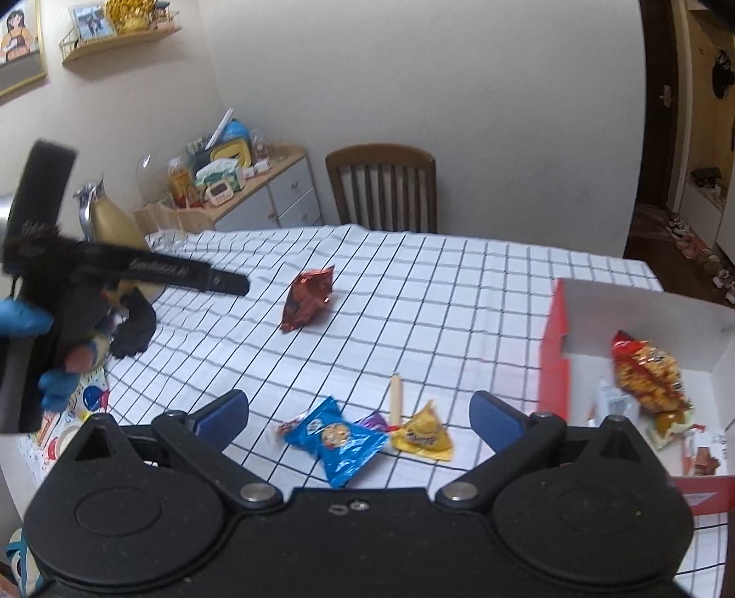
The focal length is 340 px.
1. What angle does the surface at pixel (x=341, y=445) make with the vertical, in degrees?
78
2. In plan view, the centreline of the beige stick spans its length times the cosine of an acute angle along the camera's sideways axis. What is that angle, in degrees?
85
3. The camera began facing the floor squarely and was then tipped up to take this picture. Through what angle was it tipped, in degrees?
52
